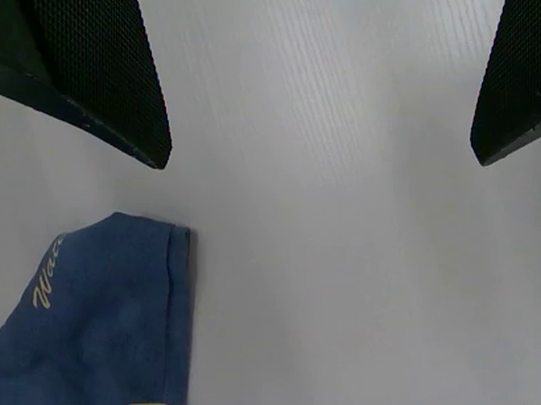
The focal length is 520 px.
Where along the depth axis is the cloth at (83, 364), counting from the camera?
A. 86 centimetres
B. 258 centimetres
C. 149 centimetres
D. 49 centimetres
D.
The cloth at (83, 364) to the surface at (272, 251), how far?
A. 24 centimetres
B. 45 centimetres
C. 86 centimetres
A.
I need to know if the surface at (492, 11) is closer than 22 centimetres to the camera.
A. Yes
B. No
B.
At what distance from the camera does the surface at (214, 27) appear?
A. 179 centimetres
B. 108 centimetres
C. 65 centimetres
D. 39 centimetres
D.
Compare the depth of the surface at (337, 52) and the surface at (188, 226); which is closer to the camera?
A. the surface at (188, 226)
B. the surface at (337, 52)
B.
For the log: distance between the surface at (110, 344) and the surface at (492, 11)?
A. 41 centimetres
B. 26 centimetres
A.
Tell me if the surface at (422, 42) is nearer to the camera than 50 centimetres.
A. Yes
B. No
A.
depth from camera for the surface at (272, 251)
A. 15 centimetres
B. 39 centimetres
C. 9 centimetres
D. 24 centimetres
B.
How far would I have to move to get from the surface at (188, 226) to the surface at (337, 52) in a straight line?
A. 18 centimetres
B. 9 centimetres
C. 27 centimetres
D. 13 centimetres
A.
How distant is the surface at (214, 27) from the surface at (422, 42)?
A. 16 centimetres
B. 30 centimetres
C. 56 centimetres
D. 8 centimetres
A.
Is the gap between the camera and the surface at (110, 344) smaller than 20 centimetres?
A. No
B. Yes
A.
